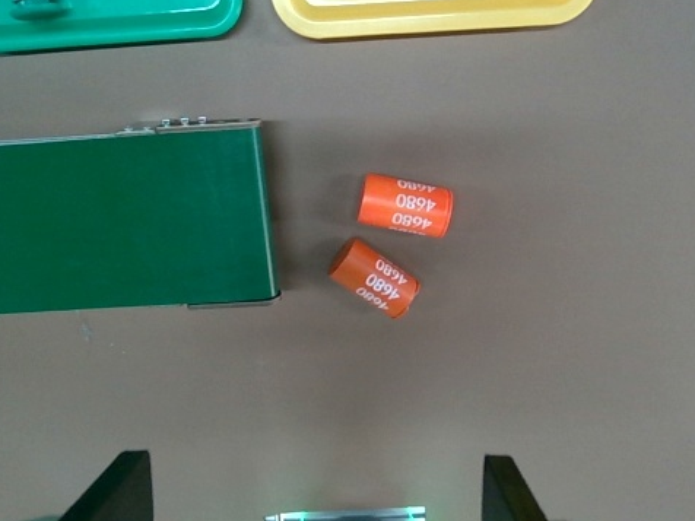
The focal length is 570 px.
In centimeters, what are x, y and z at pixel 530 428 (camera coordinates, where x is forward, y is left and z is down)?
(64.0, -21.0, 19.3)

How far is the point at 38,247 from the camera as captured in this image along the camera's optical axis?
1.588ft

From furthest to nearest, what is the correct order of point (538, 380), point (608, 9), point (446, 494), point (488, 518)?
point (446, 494)
point (538, 380)
point (608, 9)
point (488, 518)

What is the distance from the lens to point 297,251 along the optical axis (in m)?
0.563

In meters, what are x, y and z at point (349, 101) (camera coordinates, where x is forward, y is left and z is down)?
(0.509, -0.002, -0.143)

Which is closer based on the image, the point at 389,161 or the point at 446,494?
the point at 389,161

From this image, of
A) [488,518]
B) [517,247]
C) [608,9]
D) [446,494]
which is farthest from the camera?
[446,494]

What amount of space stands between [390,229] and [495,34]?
200 millimetres

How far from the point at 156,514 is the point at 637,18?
2.428ft

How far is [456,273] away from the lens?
57.1 centimetres

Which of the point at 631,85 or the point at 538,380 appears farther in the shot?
the point at 538,380

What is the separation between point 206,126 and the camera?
1.463 ft

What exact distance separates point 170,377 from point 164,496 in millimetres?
171

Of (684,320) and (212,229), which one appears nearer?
(212,229)

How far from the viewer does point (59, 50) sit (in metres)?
0.495

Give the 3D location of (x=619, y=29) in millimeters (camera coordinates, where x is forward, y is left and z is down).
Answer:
(484, -237, -201)

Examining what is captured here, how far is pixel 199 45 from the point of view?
1.610ft

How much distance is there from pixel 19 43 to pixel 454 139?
379mm

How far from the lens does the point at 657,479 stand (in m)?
0.669

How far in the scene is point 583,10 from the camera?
0.456 meters

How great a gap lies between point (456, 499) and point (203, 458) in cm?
30.6

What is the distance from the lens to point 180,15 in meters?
0.476

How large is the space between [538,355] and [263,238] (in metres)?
0.326
